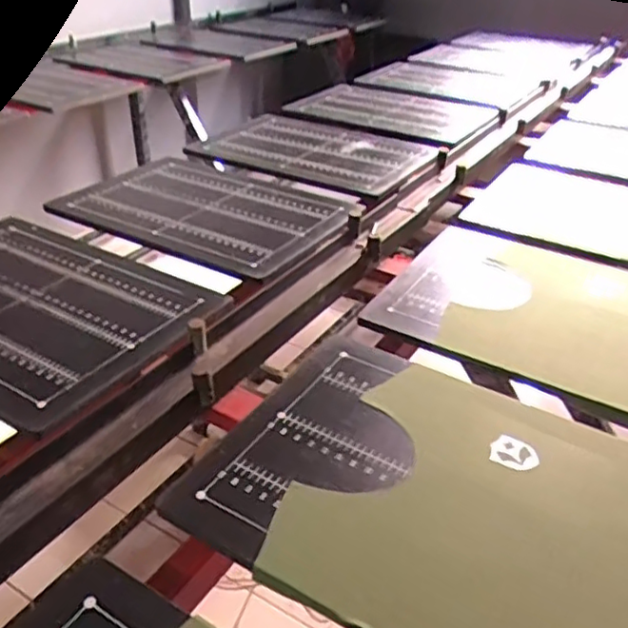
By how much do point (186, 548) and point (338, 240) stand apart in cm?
67.9

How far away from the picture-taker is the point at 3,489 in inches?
28.65

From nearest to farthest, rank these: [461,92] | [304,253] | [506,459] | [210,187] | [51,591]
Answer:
[51,591] → [506,459] → [304,253] → [210,187] → [461,92]

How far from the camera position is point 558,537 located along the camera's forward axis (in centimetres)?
66.6

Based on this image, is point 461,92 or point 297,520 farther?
point 461,92

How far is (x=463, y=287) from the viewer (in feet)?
4.077

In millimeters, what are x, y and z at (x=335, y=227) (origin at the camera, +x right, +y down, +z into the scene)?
(41, -166, 1231)

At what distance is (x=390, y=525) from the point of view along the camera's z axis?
685 mm

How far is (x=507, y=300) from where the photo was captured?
115.7cm

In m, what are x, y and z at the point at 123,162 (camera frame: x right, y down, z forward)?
(-0.833, -0.663, 2.793)

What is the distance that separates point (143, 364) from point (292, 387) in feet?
0.717

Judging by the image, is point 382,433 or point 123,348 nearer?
point 382,433

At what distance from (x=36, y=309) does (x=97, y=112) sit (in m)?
1.800

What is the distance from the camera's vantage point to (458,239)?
4.174 ft

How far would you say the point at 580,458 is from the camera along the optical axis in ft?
2.488

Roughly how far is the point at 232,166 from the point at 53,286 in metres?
0.640

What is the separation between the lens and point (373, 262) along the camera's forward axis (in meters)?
1.188

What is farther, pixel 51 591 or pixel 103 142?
pixel 103 142

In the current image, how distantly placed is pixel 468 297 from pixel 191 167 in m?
0.746

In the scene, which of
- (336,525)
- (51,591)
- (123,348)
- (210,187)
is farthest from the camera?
(210,187)

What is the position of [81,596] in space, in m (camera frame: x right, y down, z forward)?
(-0.221, 0.268, 0.608)

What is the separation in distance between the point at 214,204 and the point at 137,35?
1.586 meters

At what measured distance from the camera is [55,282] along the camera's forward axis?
1.073m
